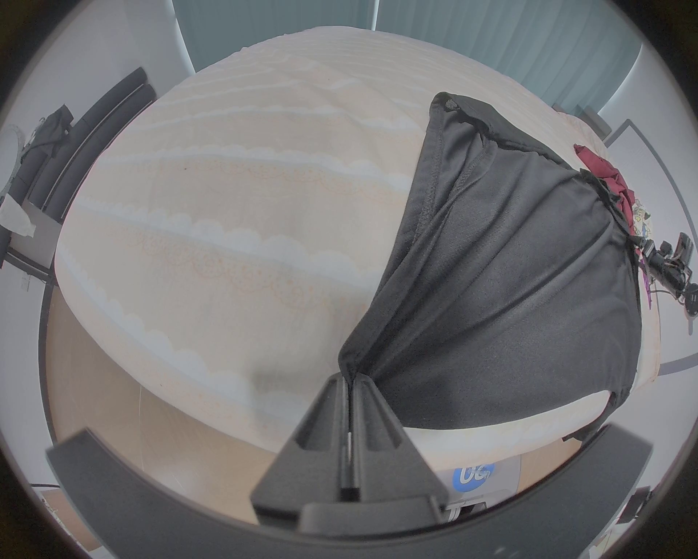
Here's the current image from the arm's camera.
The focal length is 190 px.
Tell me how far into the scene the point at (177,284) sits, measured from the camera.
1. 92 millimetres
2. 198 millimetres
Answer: 1. 92 millimetres
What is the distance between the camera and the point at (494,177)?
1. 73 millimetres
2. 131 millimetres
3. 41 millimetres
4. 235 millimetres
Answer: 2. 131 millimetres
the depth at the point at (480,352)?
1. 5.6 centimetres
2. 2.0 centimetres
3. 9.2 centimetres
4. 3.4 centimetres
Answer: 3. 9.2 centimetres
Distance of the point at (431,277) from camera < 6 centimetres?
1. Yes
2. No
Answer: 2. No
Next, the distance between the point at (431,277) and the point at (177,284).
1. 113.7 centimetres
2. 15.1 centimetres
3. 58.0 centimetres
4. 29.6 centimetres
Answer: 2. 15.1 centimetres
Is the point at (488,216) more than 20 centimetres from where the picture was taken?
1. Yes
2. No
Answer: 2. No
